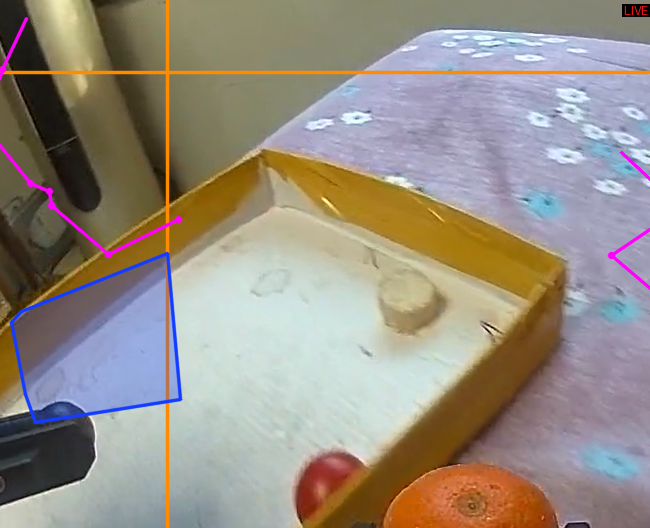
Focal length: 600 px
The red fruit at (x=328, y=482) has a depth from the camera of 20.2 centimeters.
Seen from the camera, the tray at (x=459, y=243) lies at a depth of 29.6 centimeters.
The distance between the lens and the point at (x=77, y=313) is 34.2 centimeters.
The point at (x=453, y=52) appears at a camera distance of 59.5 centimeters.
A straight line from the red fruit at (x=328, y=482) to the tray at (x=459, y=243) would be 14.5 centimeters long.
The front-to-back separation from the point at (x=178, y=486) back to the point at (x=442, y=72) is 30.1 centimeters.
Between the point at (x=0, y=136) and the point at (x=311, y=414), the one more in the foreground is the point at (x=311, y=414).
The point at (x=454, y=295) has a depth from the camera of 29.9 centimeters.
